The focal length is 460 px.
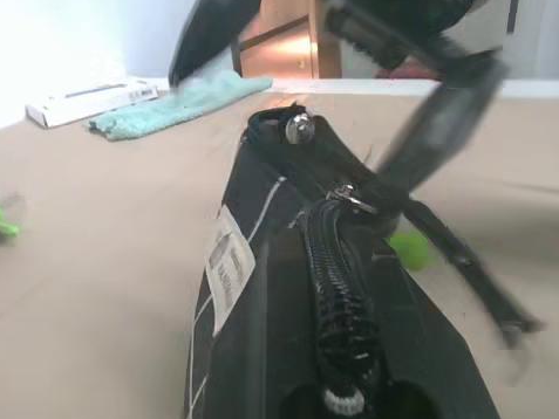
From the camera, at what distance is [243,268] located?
12.9 cm

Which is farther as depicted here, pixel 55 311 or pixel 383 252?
pixel 55 311

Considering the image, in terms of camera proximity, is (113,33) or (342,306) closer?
(342,306)

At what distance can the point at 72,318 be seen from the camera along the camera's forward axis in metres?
0.277

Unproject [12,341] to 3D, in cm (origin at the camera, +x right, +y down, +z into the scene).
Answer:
(-15.6, 7.7, 26.4)

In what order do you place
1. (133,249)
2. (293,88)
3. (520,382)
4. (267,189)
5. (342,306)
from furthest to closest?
(293,88)
(133,249)
(520,382)
(267,189)
(342,306)

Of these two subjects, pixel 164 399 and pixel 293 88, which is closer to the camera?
pixel 164 399

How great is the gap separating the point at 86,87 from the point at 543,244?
751 millimetres

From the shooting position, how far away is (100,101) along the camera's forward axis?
2.254 feet

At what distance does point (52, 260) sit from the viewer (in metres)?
0.340

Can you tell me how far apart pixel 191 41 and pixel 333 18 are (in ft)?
0.188

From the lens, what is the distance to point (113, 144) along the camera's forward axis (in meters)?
0.564

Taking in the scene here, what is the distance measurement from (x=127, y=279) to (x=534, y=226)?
0.282 metres

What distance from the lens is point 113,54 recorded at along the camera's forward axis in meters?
0.842

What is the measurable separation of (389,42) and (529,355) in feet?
0.536

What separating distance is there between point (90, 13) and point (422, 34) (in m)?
0.783

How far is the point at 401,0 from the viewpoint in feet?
0.513

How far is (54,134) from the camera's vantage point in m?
0.630

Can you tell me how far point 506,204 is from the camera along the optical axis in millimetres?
347

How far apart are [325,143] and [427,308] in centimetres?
7.2

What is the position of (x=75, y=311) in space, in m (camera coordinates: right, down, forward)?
(-0.126, 0.064, 0.282)

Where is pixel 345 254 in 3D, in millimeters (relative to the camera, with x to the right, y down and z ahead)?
(11, 7, 75)

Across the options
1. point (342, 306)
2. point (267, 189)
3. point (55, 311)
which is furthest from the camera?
point (55, 311)
